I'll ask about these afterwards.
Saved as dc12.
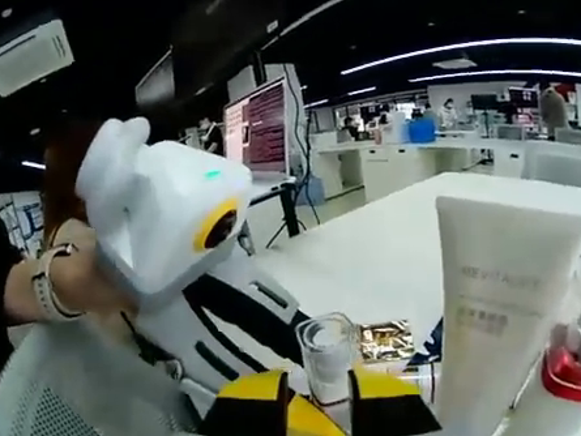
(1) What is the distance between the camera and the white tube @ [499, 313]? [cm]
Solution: 7.7 centimeters
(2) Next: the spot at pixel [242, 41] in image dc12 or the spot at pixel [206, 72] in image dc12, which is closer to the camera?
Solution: the spot at pixel [242, 41] in image dc12
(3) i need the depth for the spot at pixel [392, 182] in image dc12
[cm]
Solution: 277.6 centimeters
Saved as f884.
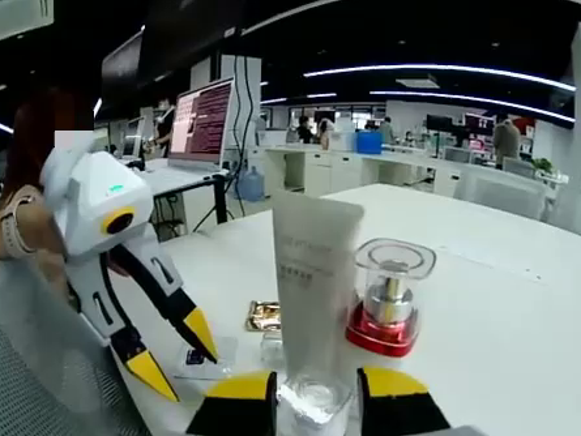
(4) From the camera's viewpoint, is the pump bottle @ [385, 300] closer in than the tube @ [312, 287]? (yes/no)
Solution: yes
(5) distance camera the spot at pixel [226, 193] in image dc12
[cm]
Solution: 11.5 centimeters
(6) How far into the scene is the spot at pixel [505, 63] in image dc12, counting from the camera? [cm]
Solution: 325.7 centimeters
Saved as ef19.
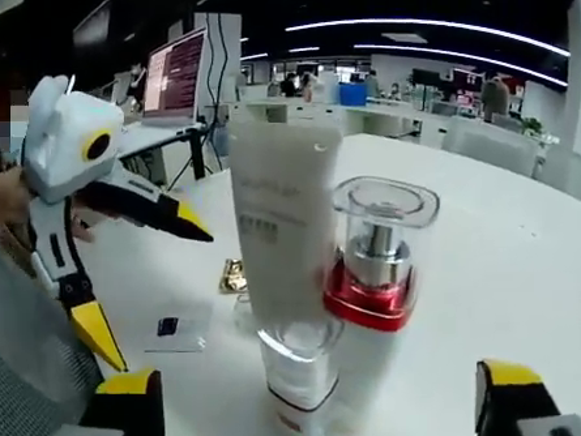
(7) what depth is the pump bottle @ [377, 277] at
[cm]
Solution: 9.4 centimeters
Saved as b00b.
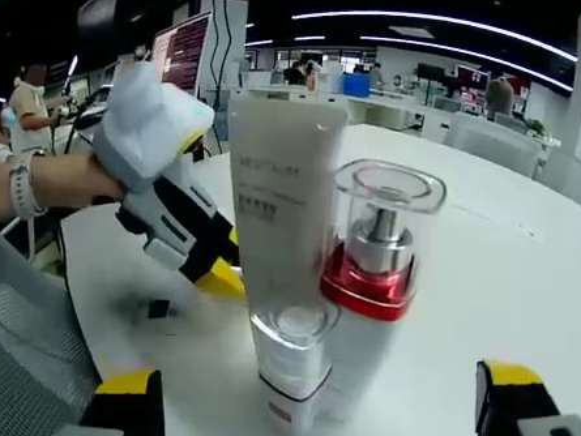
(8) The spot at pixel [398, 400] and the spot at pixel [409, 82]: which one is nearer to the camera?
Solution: the spot at pixel [398, 400]
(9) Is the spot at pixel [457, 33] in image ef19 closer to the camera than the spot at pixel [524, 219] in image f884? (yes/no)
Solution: no
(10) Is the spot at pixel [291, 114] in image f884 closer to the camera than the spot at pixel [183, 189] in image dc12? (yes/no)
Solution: no
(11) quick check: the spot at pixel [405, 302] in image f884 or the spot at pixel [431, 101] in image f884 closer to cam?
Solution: the spot at pixel [405, 302] in image f884
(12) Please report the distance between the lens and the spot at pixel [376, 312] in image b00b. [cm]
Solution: 9.1 centimeters
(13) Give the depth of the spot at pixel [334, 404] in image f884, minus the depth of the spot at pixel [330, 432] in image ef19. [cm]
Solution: -5.4 centimeters
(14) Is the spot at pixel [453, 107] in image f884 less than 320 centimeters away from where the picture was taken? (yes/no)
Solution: no
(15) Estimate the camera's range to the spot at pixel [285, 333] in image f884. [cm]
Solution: 16.9 centimeters
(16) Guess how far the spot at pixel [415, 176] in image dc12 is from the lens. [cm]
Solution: 251.1 centimeters
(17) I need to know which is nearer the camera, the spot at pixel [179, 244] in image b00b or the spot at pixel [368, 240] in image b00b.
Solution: the spot at pixel [368, 240] in image b00b
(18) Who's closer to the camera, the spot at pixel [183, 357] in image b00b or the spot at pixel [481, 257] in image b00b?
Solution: the spot at pixel [183, 357] in image b00b
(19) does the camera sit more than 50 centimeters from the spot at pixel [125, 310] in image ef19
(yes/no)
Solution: no
